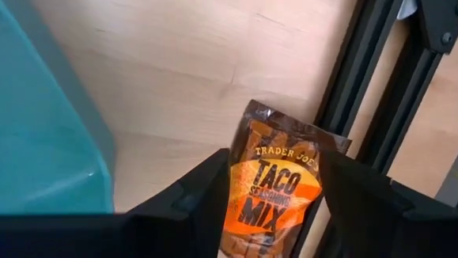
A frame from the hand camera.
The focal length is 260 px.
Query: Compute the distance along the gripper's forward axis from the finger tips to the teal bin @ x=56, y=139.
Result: About 0.047 metres along the axis.
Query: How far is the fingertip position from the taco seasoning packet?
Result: 0.076 metres from the fingertips.
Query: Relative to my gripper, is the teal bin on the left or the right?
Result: My answer: left.
